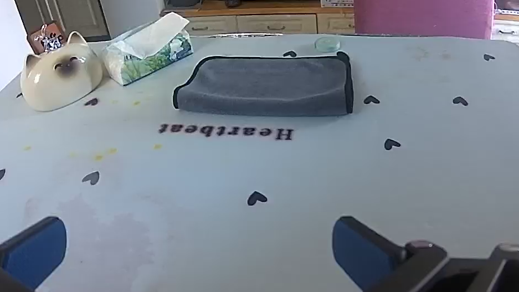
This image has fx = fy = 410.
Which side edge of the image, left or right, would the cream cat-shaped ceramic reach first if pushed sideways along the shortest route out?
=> Left.
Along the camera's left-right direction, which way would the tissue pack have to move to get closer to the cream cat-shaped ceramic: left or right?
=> Left.
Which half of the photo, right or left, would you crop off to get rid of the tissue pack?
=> Left.
